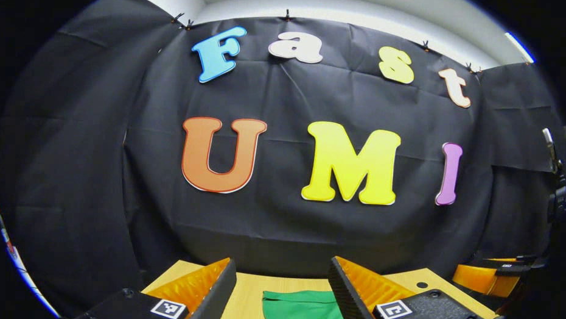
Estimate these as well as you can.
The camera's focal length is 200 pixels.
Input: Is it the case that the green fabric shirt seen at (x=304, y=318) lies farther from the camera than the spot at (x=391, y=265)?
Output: no
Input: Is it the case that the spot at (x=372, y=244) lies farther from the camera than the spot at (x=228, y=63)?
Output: no
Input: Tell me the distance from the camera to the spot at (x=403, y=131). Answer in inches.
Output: 24.4 inches
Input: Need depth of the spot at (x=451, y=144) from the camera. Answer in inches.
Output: 23.3 inches
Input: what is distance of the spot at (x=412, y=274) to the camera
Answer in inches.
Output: 20.6 inches
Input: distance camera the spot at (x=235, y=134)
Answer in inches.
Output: 24.1 inches
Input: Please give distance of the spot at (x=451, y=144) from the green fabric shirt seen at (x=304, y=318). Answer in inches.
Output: 34.9 inches
